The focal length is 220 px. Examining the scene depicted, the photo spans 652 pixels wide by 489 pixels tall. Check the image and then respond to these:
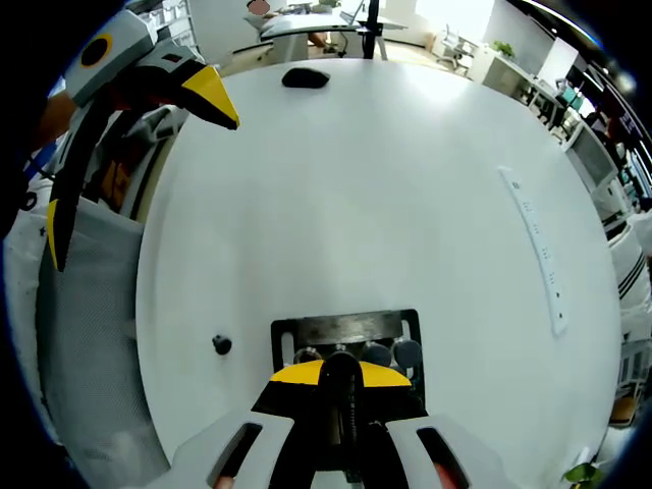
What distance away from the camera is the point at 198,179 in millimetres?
247

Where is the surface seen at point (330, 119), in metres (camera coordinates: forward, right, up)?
(0.286, -0.007, 0.221)

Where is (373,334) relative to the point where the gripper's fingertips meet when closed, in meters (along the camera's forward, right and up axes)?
(0.024, 0.023, 0.009)

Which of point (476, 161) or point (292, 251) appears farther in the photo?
point (476, 161)

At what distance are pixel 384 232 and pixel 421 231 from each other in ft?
0.143

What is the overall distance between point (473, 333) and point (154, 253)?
39.8cm

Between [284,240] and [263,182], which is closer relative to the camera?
[284,240]

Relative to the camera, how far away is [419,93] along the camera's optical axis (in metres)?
0.338

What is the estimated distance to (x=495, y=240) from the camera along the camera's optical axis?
0.229 metres

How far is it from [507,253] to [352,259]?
8.45 inches

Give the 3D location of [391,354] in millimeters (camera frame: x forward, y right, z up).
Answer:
(128, 36, -60)

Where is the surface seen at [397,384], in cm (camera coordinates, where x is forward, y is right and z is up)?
(7.9, 2.7, -5.3)

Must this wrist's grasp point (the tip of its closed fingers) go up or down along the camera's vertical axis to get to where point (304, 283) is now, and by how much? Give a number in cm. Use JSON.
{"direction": "up", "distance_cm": 4.0}

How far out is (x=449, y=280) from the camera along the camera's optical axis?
21.0cm

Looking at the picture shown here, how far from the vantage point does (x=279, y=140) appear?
0.269m

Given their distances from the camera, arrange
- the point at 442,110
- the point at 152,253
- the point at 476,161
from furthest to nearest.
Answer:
the point at 442,110 → the point at 476,161 → the point at 152,253

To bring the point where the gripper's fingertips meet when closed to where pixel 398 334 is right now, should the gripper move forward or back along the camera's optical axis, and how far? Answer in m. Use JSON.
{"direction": "forward", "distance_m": 0.024}

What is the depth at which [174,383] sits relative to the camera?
0.164 meters

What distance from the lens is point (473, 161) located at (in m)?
0.273

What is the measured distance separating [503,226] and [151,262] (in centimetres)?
48.2

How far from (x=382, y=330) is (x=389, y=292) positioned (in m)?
0.061

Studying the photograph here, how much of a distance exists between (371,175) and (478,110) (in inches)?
16.18

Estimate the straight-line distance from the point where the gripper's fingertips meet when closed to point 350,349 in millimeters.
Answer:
21

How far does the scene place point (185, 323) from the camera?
18.7 cm

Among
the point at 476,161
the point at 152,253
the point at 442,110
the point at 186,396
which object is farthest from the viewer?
the point at 442,110

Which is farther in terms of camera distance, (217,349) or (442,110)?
(442,110)

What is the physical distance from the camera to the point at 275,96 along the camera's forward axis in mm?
314
